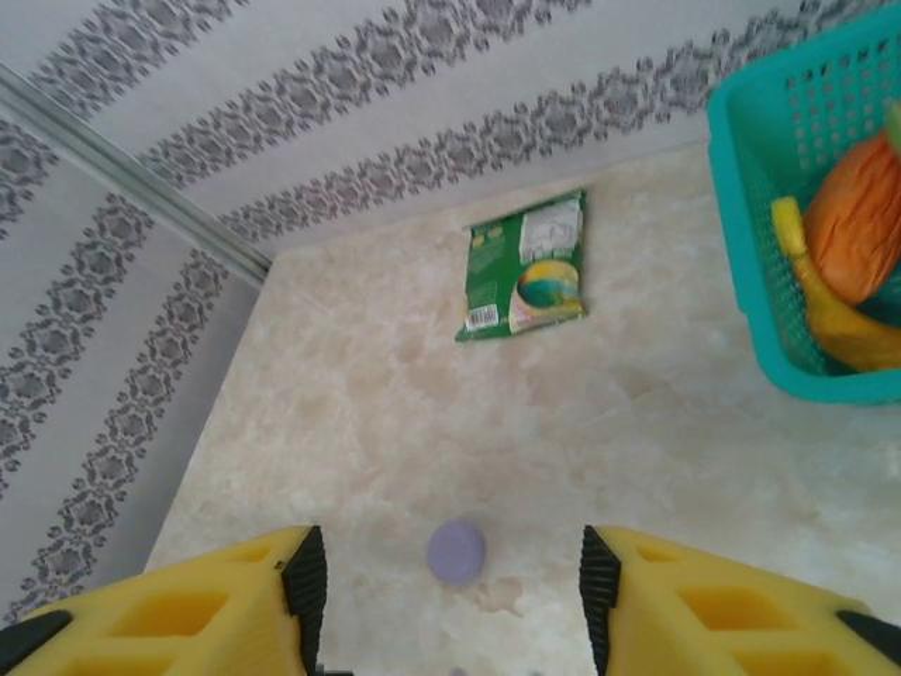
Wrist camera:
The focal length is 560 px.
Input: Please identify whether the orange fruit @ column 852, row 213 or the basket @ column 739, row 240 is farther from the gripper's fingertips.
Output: The orange fruit
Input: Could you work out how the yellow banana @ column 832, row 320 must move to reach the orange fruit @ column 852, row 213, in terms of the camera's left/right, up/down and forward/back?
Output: 0.019 m right, then 0.067 m up, then 0.009 m forward
